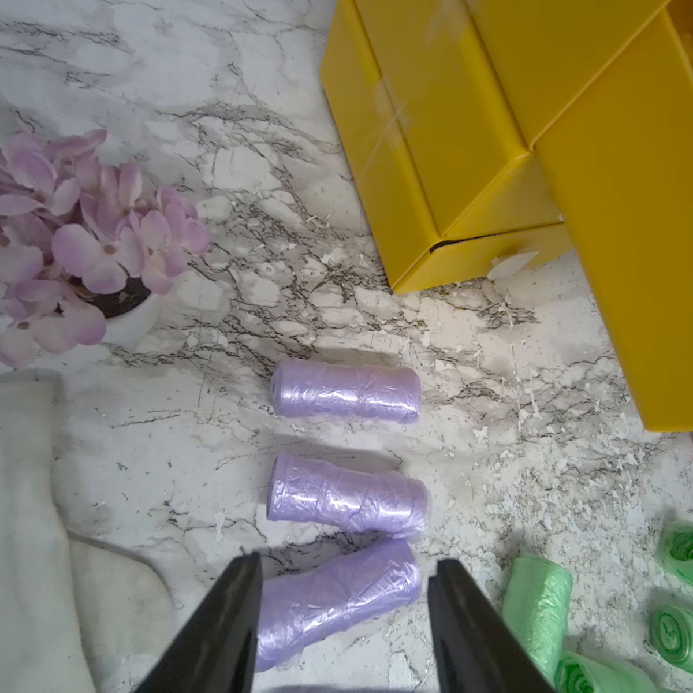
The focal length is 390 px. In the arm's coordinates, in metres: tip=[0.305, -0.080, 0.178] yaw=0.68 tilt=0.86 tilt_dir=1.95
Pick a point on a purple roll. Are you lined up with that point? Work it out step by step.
Purple roll: at (340, 599)
Spot straight below the gripper: (256, 528)
Offset right in the picture ≈ 0.046 m
Offset up in the picture ≈ -0.034 m
Picture right, in the arm's axes = (cos(yaw), sin(yaw)) = (cos(0.68), sin(0.68)) = (0.778, 0.629)
Picture up, in the arm's axes = (-sin(yaw), cos(yaw)) = (-0.629, 0.778)
Move = offset right × picture right + offset up × picture up = 0.046 × (0.778, 0.629) + (-0.034) × (-0.629, 0.778) = (0.057, 0.002) m
Target = tip + move = (0.305, -0.080) + (0.057, 0.002) = (0.362, -0.078) m
Distance to move = √(0.057² + 0.002²) = 0.057 m
Lined up (within 0.02 m)? 0.057 ≥ 0.02, so no
